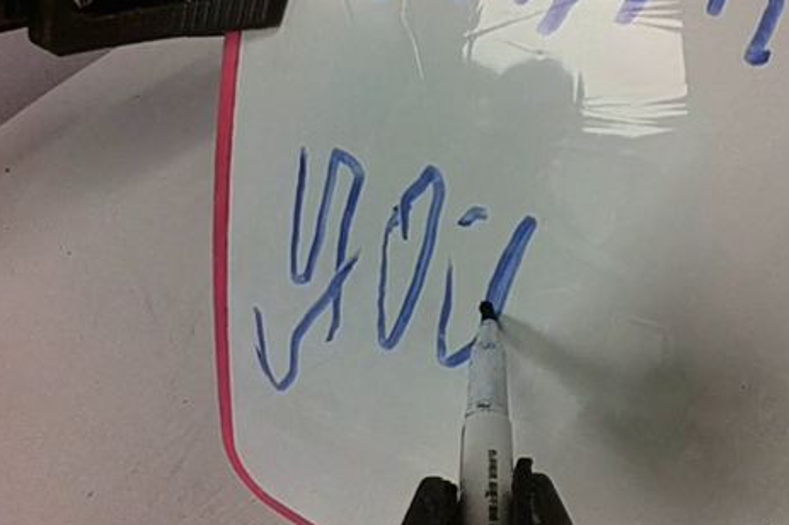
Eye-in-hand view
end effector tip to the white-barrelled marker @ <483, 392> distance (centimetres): 2.5
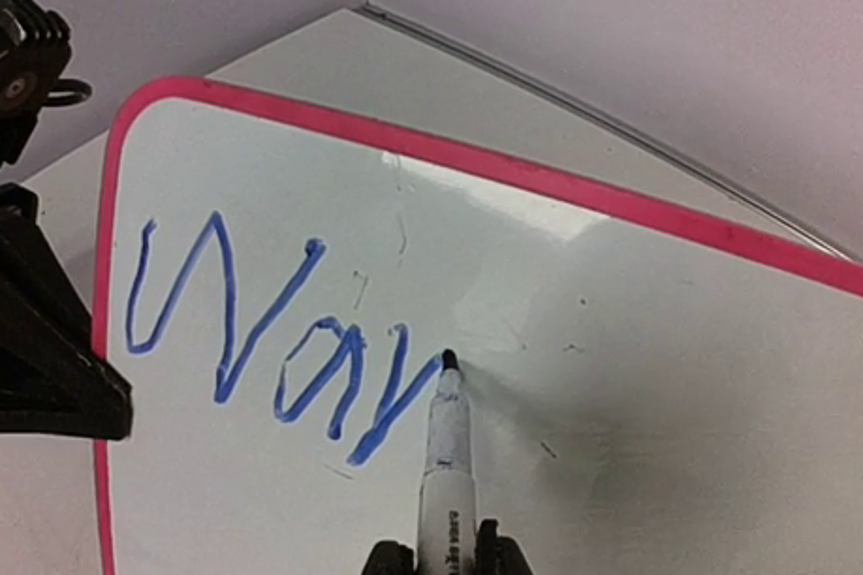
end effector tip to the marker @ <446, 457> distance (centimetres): 2.3
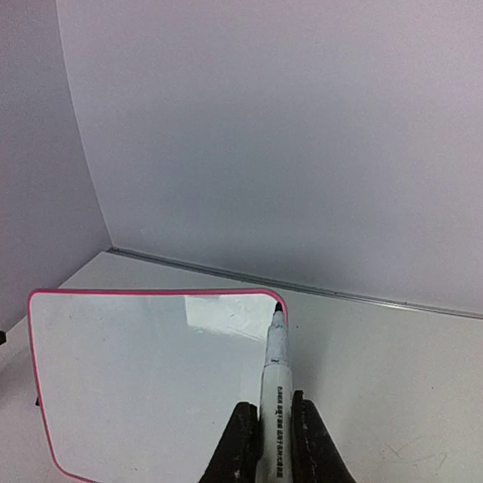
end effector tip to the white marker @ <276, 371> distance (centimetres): 1.5
